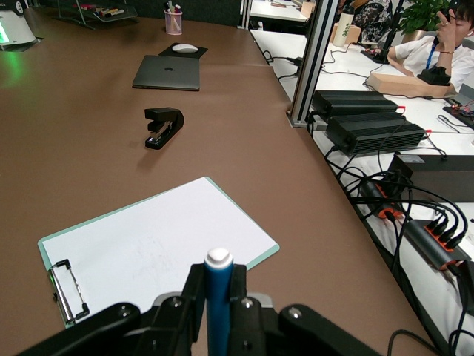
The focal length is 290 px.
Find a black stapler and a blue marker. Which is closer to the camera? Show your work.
Black stapler: at (167, 122), depth ≈ 67.7 cm
Blue marker: at (219, 259), depth ≈ 14.4 cm
Compare the depths: 14.4 < 67.7
Closer: blue marker
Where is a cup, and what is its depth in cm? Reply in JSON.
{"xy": [172, 18], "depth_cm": 144.1}
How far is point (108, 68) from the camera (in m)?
1.007
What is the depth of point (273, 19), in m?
2.404
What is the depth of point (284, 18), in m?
2.402
